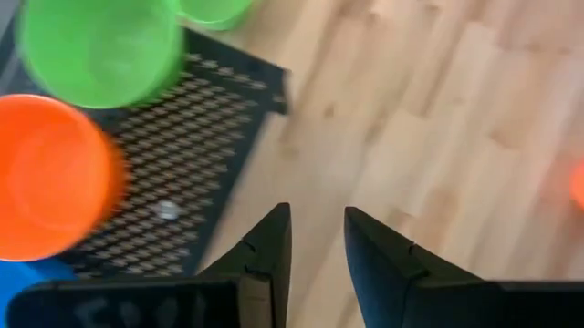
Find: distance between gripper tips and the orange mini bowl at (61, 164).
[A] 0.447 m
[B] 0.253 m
[B]
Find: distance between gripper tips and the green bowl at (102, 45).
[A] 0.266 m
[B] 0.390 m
[A]
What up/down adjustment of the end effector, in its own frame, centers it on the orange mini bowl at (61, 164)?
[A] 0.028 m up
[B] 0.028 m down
[B]
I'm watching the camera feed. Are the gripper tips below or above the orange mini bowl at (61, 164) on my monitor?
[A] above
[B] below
[B]
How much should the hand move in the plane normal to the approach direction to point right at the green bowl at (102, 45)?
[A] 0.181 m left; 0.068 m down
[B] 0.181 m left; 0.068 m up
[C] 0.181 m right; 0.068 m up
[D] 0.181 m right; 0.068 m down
[B]
